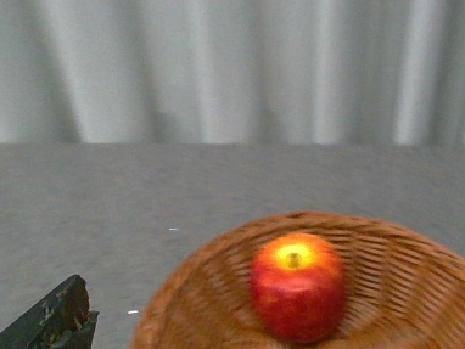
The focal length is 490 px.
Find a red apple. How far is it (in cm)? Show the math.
Location: (296, 271)
Endpoints: (297, 232), (297, 342)
Span in pixels = 342 - 232 = 110 px
True span: about 7.5 cm
Depth = focal length * true span / span in pixels = 490 * 7.5 / 110 = 33.4 cm
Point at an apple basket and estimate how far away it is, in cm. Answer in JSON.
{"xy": [413, 341], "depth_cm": 34.7}
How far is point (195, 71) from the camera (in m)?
0.585
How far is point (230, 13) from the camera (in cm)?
54.3
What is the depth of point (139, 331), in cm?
30.9
